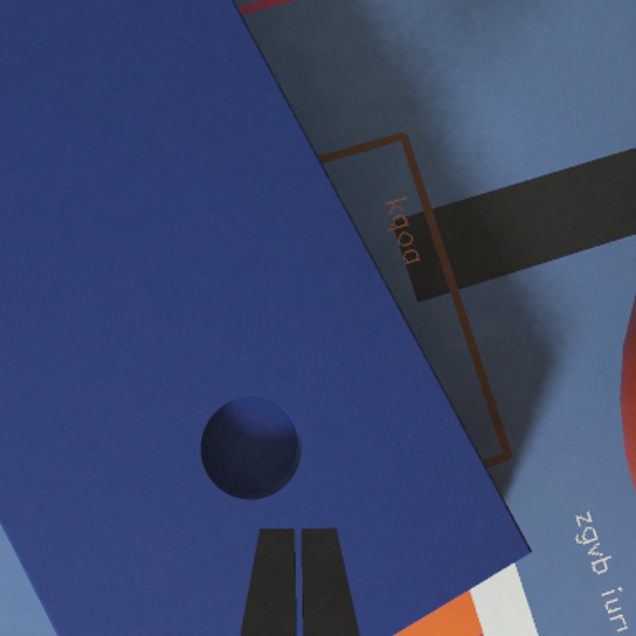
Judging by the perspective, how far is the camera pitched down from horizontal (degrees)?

Roughly 81°.

